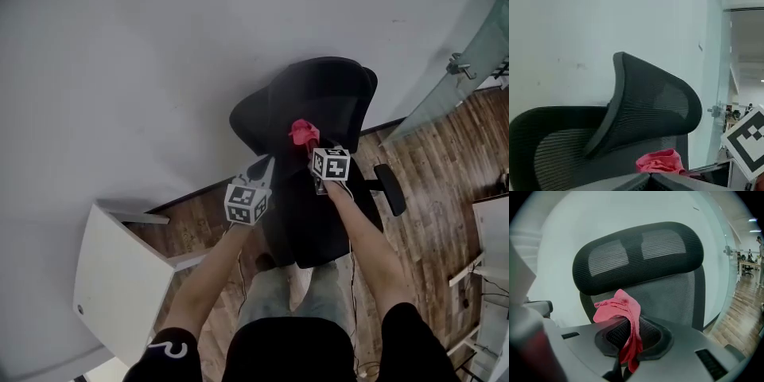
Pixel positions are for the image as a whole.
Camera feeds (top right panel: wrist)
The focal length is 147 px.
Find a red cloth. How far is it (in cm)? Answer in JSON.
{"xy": [660, 164], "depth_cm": 22.7}
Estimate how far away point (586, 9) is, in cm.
28.9
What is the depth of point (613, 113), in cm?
16.4
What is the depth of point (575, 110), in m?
0.235
